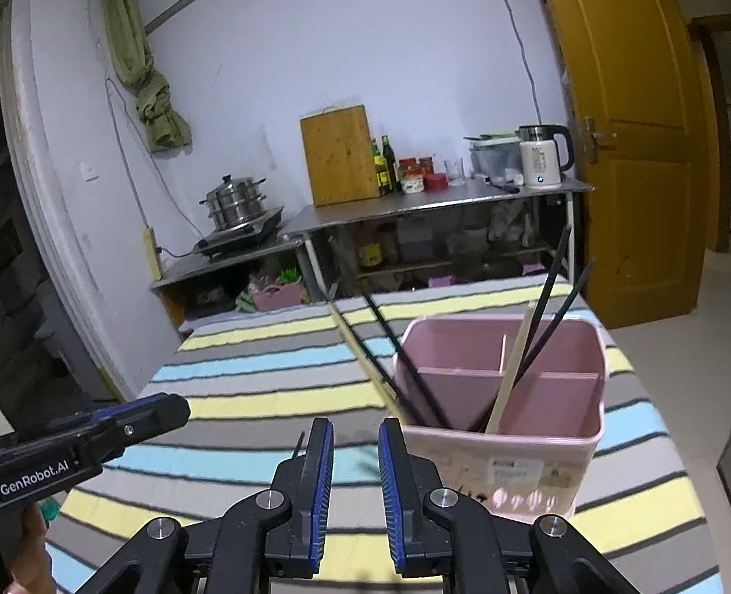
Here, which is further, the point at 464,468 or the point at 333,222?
the point at 333,222

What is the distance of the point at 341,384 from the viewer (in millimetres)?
455

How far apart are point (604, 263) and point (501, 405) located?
150.4 cm

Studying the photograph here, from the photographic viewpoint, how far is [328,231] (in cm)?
156.2

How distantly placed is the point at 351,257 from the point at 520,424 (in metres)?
1.450

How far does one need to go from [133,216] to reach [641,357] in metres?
2.330

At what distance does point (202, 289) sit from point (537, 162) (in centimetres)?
151.5

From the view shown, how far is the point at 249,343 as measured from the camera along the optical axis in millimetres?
621

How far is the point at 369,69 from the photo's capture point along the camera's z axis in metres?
1.411

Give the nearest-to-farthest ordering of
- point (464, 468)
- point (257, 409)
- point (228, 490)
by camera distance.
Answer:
point (464, 468)
point (228, 490)
point (257, 409)

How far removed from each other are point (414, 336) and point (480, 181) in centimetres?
138.5

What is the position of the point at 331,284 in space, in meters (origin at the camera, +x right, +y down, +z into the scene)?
(-0.145, -0.054, 1.531)

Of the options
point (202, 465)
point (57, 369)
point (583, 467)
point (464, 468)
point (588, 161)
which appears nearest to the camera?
point (583, 467)

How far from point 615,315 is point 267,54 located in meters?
2.065

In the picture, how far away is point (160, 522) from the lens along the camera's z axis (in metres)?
0.060

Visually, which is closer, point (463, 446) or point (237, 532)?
point (237, 532)

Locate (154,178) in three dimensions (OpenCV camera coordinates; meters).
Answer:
(-1.017, -0.613, 1.474)

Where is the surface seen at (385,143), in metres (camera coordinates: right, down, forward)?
(0.094, -0.701, 1.522)

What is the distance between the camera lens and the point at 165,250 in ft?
4.932

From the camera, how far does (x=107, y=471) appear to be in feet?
1.216

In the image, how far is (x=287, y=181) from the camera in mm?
1666

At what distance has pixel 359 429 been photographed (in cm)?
37.6

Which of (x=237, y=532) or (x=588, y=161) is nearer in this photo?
(x=237, y=532)
